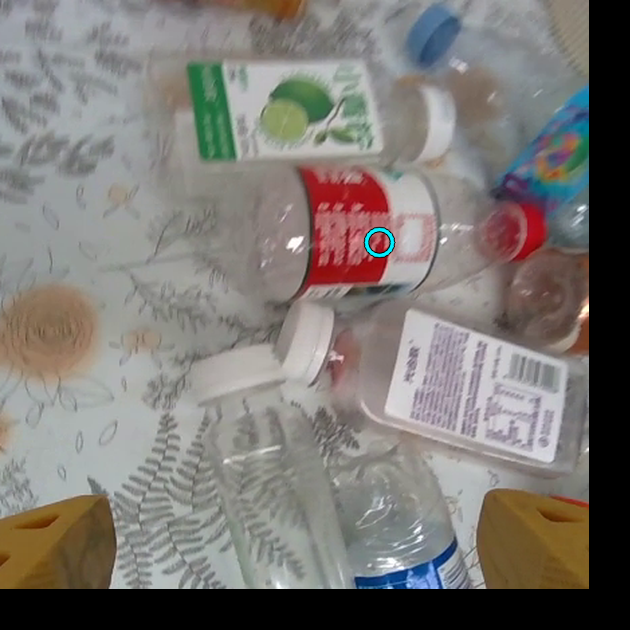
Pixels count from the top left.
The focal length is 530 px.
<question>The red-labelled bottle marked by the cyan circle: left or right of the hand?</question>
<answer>right</answer>
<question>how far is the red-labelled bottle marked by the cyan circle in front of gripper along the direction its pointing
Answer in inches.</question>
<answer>6.0 inches</answer>
